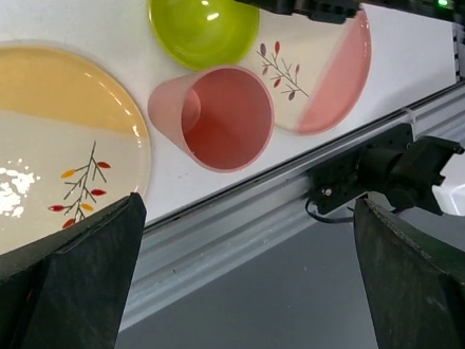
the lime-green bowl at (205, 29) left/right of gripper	Left.
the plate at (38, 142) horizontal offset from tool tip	20.3 cm to the left.
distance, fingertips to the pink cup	28.0 cm.
